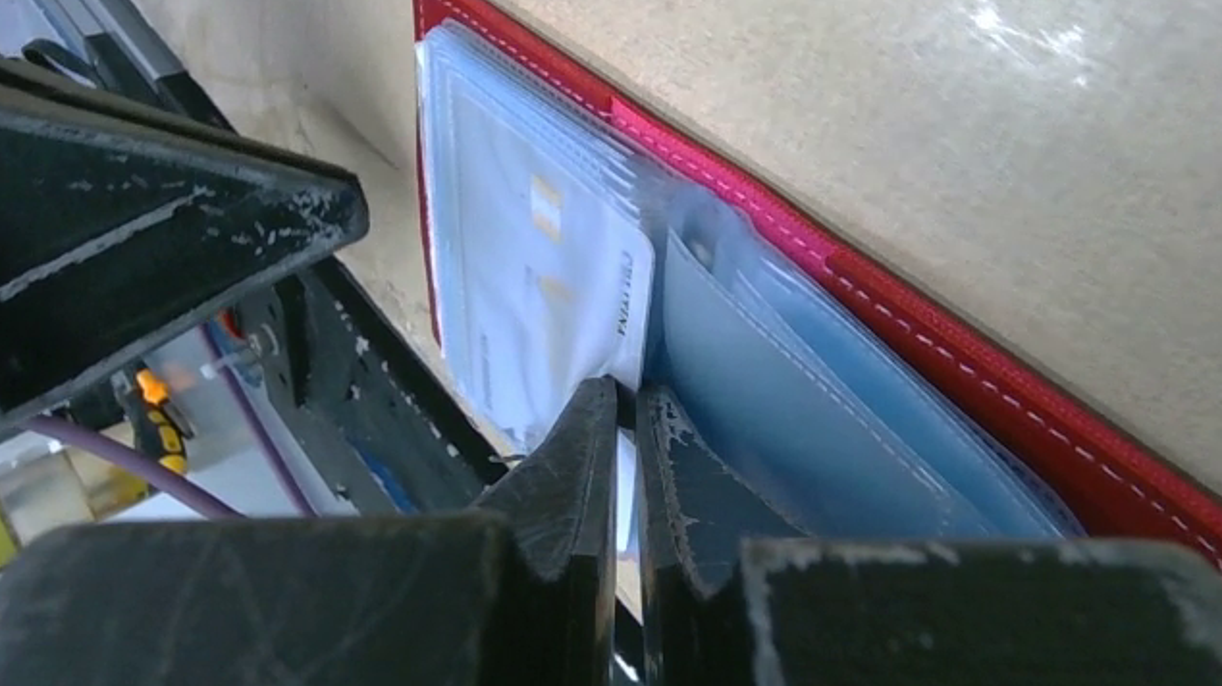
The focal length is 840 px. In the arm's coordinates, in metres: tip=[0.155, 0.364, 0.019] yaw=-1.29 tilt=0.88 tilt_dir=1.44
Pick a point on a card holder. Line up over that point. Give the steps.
Card holder: at (1122, 490)
Going straight down, the gripper lands at: (669, 382)
Error right in the picture ≈ 0.074 m
Error up in the picture ≈ 0.026 m (as if seen from straight overhead; perspective puts the point's pixel below the landing spot)
Picture right, in the arm's axes = (cos(yaw), sin(yaw)) = (cos(-1.29), sin(-1.29)) = (0.277, -0.961)
Picture up, in the arm's axes = (-sin(yaw), cos(yaw)) = (0.961, 0.277)
Move = error right × picture right + error up × picture up = 0.074 × (0.277, -0.961) + 0.026 × (0.961, 0.277) = (0.045, -0.064) m
Target = tip + move = (0.155, 0.364) + (0.045, -0.064) = (0.200, 0.300) m
Length of the move = √(0.045² + (-0.064)²) = 0.078 m
Already lined up (within 0.02 m)? 0.078 ≥ 0.02, so no
